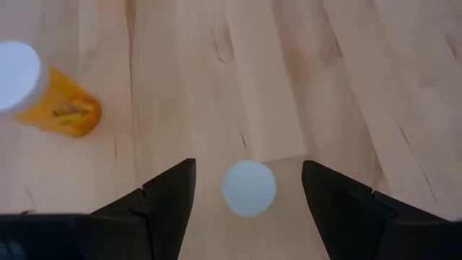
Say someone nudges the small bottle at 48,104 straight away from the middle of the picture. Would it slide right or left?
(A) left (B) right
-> (A) left
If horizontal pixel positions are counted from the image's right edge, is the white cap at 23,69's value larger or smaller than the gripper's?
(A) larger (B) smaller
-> (A) larger
